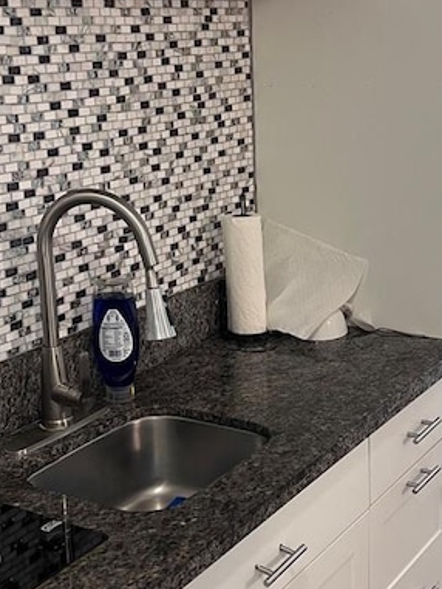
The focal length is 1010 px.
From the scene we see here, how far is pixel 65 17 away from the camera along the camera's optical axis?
6.52 ft

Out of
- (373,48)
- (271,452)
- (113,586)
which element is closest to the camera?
(113,586)

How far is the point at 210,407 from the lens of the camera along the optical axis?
2049mm

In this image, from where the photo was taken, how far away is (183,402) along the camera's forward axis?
6.83 feet

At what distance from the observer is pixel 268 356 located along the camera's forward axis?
236cm

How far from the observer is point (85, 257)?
6.98 feet

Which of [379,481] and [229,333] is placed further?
[229,333]

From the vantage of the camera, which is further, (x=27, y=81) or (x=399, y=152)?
(x=399, y=152)

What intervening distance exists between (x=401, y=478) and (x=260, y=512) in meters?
0.65

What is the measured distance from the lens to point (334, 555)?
1.93 m

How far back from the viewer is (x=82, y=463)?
1.91 m

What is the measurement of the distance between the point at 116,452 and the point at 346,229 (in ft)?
2.79

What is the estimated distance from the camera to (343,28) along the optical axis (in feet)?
7.79

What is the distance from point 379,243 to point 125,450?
834 mm

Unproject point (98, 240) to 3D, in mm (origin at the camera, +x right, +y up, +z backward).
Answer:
(-260, 115, -2153)

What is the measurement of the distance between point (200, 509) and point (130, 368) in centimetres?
53

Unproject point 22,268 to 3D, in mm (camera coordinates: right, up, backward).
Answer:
(-382, 51, -1959)

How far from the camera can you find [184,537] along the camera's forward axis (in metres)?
1.52

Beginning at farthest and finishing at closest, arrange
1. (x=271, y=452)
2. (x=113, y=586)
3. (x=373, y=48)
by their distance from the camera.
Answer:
(x=373, y=48) → (x=271, y=452) → (x=113, y=586)

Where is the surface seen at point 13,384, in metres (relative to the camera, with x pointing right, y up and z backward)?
(-0.40, -0.17, -1.95)

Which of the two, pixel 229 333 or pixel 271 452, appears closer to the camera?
pixel 271 452

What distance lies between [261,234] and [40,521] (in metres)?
1.12

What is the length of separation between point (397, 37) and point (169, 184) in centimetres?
62
